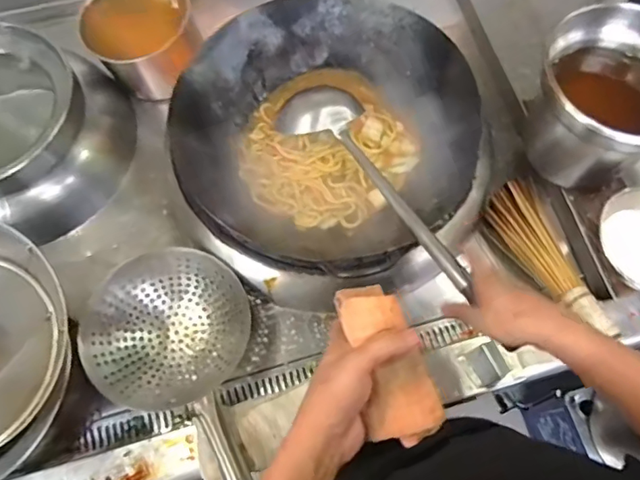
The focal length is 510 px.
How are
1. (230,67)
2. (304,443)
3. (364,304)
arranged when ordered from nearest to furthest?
(304,443) < (364,304) < (230,67)

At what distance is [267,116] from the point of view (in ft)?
2.655

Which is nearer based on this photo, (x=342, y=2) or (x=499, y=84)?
(x=342, y=2)

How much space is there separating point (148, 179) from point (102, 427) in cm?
42.1

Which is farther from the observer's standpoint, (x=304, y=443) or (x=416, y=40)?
(x=416, y=40)

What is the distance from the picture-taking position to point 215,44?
2.496ft

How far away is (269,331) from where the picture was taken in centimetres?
82.4

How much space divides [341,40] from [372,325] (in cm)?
54.0

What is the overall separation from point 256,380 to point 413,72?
546 mm

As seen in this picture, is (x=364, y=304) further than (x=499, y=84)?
No

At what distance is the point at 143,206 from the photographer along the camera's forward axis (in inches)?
36.81

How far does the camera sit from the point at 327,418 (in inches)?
16.08

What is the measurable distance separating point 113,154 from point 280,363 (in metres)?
0.487

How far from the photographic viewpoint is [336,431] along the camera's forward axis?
410mm

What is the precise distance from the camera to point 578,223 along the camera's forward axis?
790 millimetres

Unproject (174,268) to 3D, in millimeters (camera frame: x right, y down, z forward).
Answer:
(-219, 44, 808)

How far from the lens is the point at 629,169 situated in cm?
86.5

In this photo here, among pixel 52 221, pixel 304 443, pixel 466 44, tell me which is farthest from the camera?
pixel 466 44

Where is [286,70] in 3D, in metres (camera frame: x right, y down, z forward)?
(-0.051, -0.274, 0.836)

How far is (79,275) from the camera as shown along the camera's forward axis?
86.4 cm

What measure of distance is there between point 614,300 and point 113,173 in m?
0.884

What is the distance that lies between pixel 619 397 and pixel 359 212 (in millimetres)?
417

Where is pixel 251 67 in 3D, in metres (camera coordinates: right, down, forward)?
(-0.104, -0.268, 0.810)
